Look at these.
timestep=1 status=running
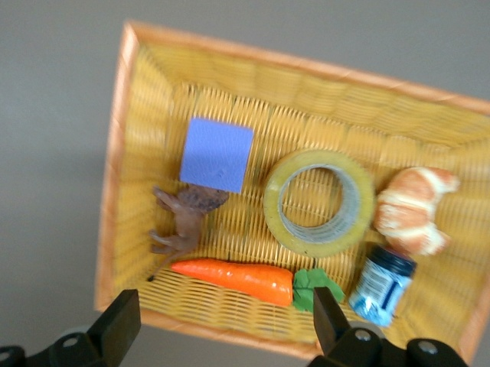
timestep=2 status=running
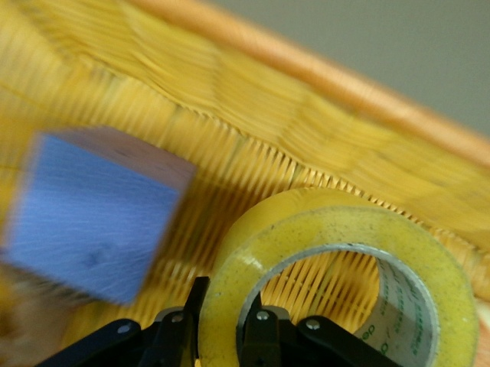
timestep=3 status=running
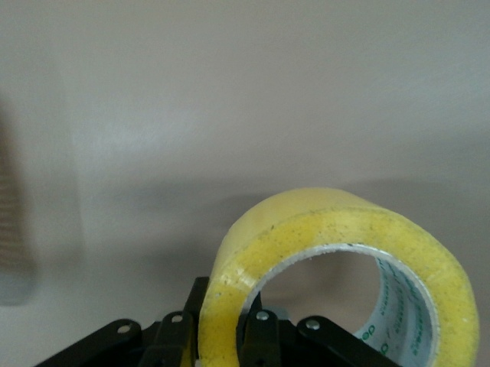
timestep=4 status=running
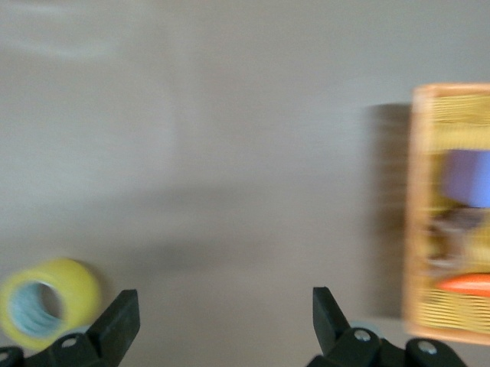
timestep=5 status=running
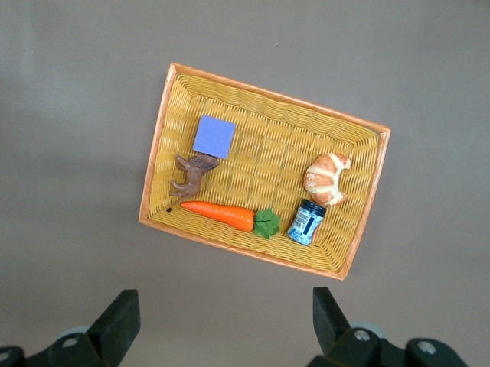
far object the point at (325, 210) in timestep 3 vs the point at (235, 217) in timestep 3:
the point at (235, 217) in timestep 3
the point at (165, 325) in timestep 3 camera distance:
11.3 cm
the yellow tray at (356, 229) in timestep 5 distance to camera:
53.0 cm
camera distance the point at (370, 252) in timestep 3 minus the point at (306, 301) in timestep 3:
-10.2 cm
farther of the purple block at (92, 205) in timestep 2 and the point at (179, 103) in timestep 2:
the point at (179, 103) in timestep 2
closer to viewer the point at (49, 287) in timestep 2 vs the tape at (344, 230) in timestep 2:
the tape at (344, 230) in timestep 2
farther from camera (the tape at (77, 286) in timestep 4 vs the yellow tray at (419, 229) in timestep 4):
the tape
